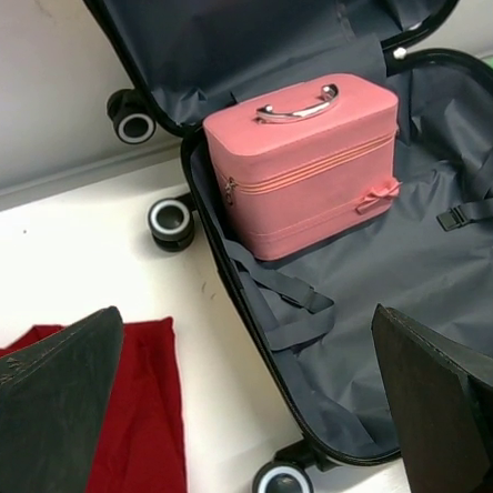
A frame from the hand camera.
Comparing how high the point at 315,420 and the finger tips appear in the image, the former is lower.
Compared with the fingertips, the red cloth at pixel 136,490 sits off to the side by 11 cm left.
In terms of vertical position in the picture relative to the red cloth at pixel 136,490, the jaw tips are further up.
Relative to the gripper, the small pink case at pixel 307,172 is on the right.
